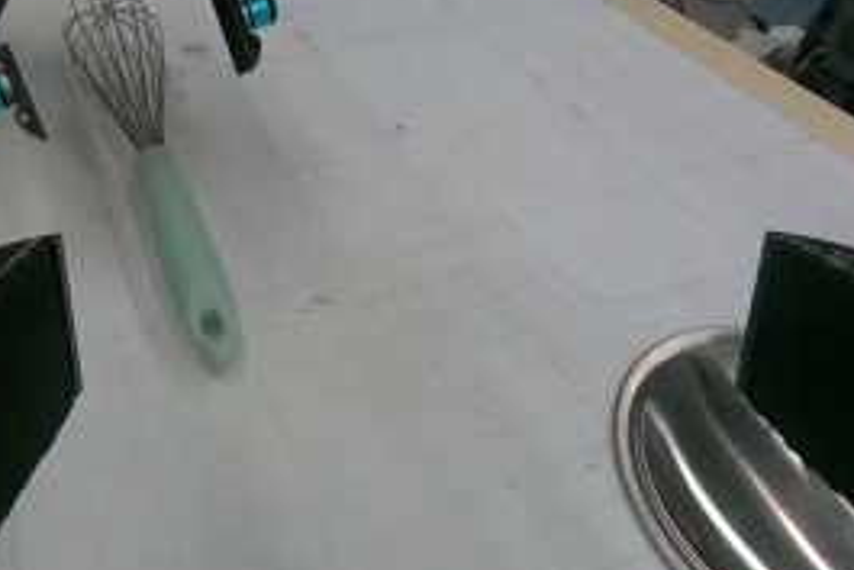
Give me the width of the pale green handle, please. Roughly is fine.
That'd be about 2 centimeters.
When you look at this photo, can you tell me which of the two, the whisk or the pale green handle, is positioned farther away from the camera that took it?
the whisk
